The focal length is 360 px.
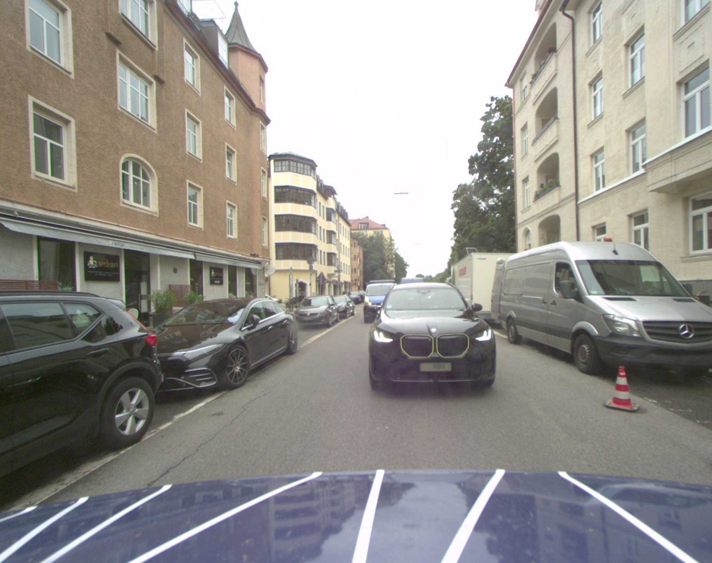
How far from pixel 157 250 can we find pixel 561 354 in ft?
47.4

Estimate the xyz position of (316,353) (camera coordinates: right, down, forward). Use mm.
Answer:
(-1045, 2011, 9881)

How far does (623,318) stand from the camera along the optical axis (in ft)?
17.2

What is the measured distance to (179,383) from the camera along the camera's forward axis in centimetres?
514

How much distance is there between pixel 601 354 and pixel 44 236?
13.3m

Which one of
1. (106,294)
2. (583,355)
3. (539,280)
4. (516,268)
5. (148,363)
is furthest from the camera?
(106,294)

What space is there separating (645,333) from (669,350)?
430 millimetres

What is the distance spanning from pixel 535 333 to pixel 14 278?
12925 mm

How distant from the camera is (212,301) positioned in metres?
19.1

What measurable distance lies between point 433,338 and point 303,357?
5356mm

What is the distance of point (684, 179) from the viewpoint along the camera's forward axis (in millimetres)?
10510

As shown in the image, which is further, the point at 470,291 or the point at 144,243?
the point at 144,243

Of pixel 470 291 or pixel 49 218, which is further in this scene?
pixel 470 291

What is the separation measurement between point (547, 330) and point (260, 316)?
261 inches

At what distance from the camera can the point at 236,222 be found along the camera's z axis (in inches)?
874

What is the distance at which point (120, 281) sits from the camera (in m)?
13.1

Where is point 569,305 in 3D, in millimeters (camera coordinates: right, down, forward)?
(3917, 432, 6207)

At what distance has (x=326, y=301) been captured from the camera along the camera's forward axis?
58.1ft

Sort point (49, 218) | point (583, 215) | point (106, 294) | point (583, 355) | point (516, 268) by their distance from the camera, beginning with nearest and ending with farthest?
point (583, 355)
point (516, 268)
point (49, 218)
point (106, 294)
point (583, 215)

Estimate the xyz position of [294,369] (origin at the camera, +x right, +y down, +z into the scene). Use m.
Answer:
(-1.32, 1.96, 7.95)

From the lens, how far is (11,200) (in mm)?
9742

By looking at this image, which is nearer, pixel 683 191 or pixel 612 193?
pixel 683 191

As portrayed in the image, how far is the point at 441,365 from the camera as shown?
4839mm
